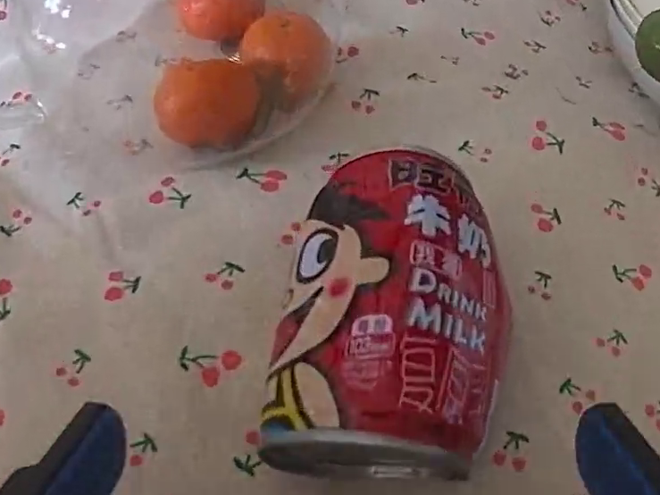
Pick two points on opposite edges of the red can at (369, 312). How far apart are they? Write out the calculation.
Physical size ≈ 5.5 cm
Endpoints: (285, 298), (508, 336)
Size in pixels = √((508 − 285)² + (336 − 298)²) = 226 px
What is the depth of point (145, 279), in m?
0.169
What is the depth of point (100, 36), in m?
0.166
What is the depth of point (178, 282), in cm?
17.0
